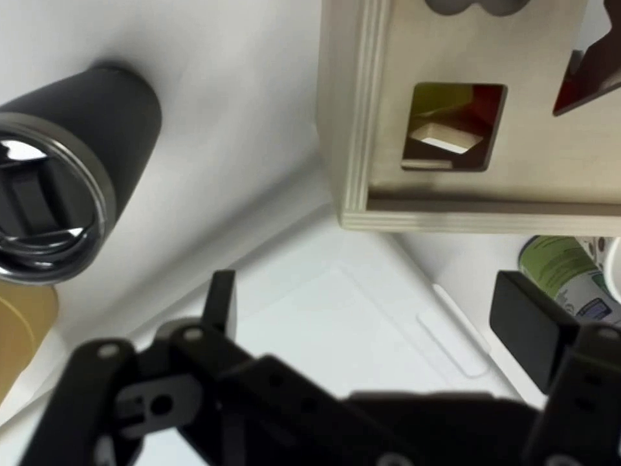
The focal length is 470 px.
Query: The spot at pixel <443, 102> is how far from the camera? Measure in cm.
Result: 20.6 cm
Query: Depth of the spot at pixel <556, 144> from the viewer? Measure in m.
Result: 0.205 m
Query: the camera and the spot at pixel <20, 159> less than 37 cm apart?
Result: Yes
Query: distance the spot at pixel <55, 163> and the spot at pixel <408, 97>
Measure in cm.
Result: 14.1 cm
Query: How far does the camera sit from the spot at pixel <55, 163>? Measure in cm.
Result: 17.8 cm
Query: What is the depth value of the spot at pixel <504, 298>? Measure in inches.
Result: 6.1 in
